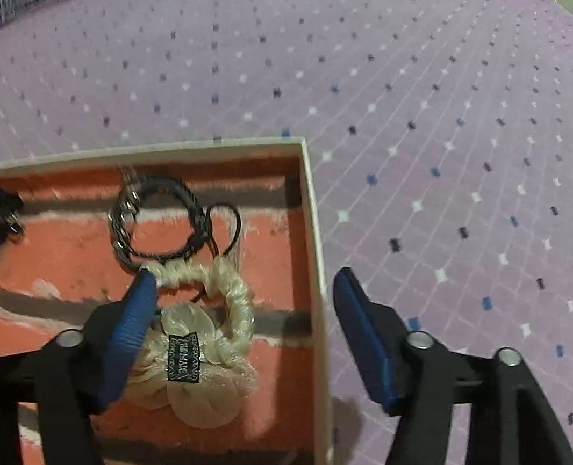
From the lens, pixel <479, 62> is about 32 cm away.
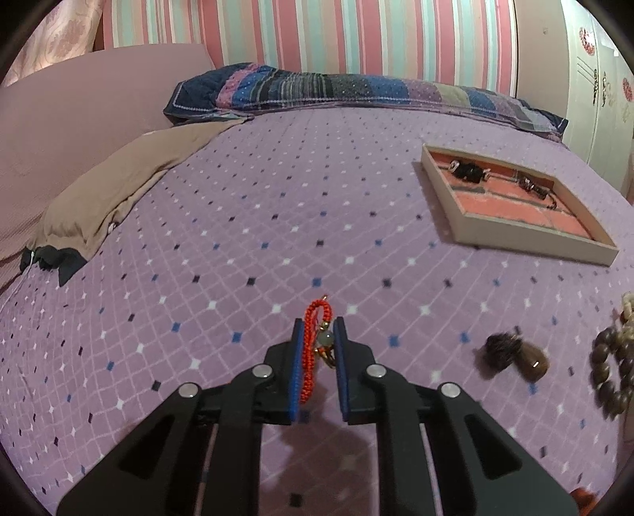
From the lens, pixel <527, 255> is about 20 cm away.
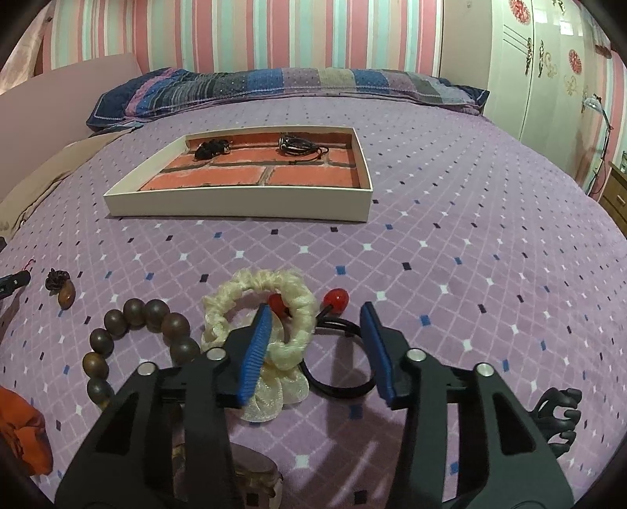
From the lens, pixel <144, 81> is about 92 cm away.
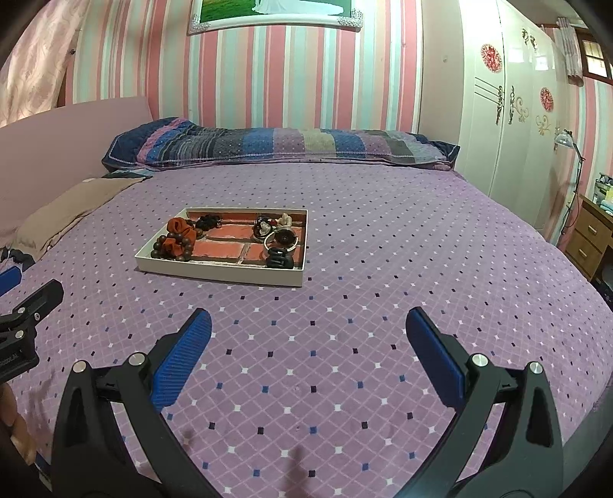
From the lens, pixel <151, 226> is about 56 cm away.
